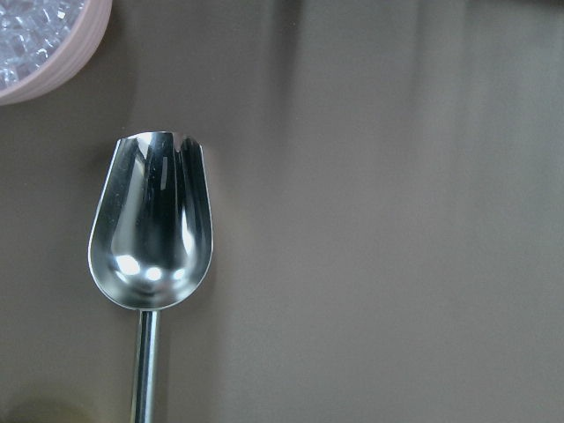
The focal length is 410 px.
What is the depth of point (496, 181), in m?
0.350
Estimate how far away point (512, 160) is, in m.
0.349
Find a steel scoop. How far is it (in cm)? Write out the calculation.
Pixel: (151, 229)
Opposite edges: (88, 263), (195, 287)
Apparent span = √((195 - 88)² + (287 - 263)²) = 110 px
Real span ≈ 8.4 cm
Distance from the camera = focal length × real span / apparent span = 410 × 8.4 / 110 = 31.3 cm
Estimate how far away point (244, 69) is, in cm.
34.4
